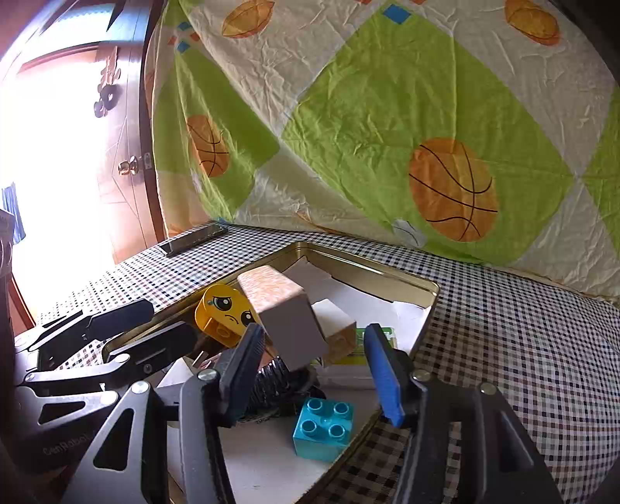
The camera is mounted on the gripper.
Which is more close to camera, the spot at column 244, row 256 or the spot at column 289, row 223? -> The spot at column 244, row 256 is closest.
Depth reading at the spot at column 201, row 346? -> Looks like 18.3 cm.
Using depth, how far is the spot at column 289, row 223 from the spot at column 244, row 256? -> ~13.2 cm
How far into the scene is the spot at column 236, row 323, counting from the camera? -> The spot at column 236, row 323 sits about 18.4 cm away.
